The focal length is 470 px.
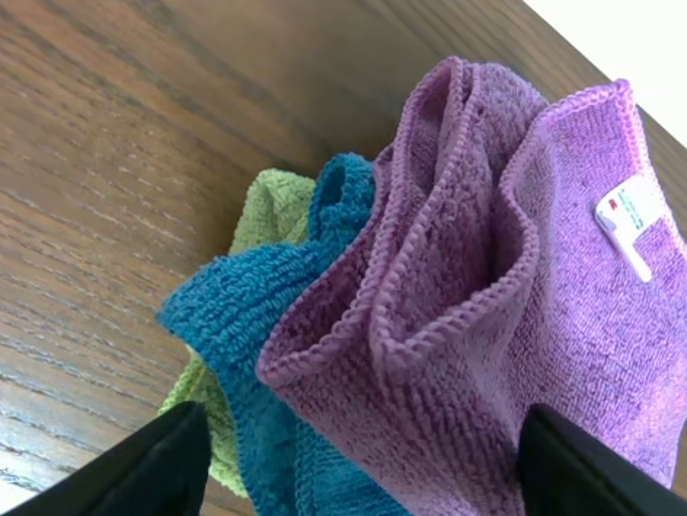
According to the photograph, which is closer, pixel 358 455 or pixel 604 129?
pixel 358 455

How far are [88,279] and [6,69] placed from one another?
0.075 meters

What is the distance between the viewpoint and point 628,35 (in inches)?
10.16

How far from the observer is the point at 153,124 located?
0.580 ft

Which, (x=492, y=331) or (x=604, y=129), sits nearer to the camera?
(x=492, y=331)

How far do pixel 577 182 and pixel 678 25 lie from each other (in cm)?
18.5

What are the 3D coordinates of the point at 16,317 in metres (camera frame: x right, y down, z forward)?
(-0.108, 0.020, 0.159)

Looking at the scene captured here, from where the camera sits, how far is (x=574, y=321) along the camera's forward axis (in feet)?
0.438

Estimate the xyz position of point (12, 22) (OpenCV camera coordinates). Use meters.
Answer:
(-0.112, -0.080, 0.163)

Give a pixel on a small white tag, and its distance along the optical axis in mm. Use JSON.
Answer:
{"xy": [629, 228], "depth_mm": 144}

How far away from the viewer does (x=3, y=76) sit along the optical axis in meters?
0.161

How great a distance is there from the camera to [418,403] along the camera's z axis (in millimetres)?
82

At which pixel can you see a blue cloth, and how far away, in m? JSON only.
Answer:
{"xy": [248, 338], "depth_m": 0.109}

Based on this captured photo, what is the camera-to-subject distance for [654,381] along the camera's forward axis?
14.0 centimetres

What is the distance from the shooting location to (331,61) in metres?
0.204

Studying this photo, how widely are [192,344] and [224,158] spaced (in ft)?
0.319

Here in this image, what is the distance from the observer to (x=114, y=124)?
17.2 cm

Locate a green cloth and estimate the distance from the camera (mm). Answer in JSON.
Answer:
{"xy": [267, 215], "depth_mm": 166}

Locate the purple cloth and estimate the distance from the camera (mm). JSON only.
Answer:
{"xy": [530, 331], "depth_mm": 123}

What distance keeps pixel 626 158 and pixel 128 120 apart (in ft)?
0.555
